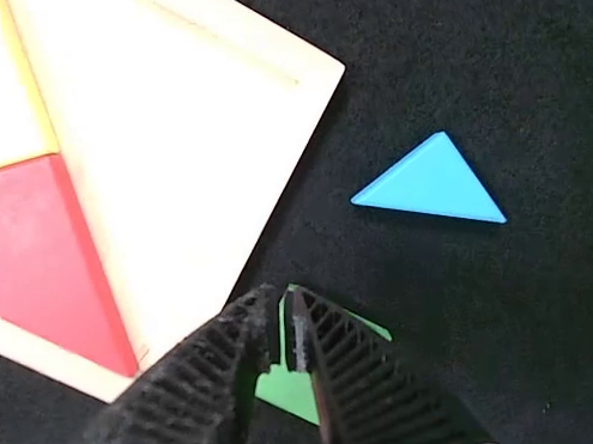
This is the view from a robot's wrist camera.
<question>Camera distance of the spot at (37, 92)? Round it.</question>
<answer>16 centimetres</answer>
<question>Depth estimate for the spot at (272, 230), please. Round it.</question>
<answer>17 centimetres</answer>
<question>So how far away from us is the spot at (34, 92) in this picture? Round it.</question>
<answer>16 centimetres</answer>
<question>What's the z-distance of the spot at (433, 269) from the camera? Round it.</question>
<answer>17 centimetres</answer>
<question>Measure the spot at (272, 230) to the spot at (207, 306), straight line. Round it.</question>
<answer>3 centimetres</answer>
